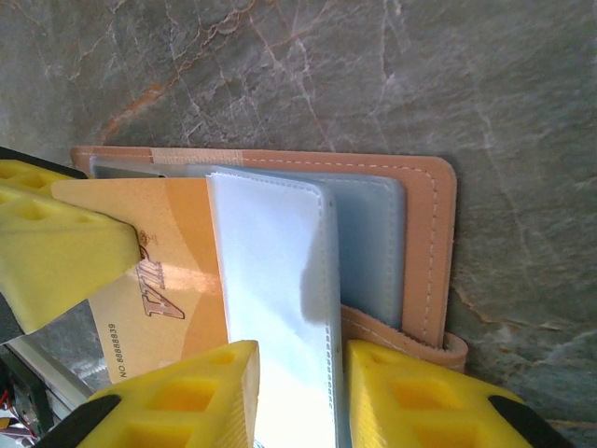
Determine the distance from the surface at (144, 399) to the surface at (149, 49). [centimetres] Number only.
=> 10.9
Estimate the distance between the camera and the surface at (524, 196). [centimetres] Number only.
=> 6.9
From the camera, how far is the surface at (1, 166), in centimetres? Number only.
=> 12.7
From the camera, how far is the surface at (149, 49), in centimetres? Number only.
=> 12.2
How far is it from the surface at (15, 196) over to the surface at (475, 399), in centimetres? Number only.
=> 13.6
